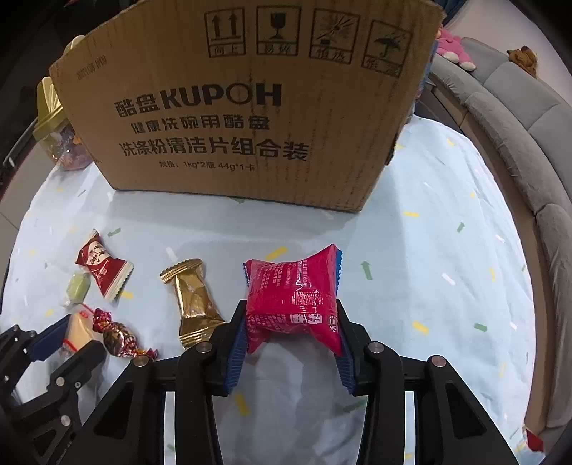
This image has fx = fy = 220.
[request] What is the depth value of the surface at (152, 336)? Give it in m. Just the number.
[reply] 0.115
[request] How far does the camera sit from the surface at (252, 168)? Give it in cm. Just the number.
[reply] 13.1
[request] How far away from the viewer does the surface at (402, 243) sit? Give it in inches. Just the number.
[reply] 6.0
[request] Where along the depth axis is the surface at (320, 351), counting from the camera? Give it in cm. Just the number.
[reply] 11.9
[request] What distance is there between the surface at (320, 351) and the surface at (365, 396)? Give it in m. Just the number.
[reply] 0.043
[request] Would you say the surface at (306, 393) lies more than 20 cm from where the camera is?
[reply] No.
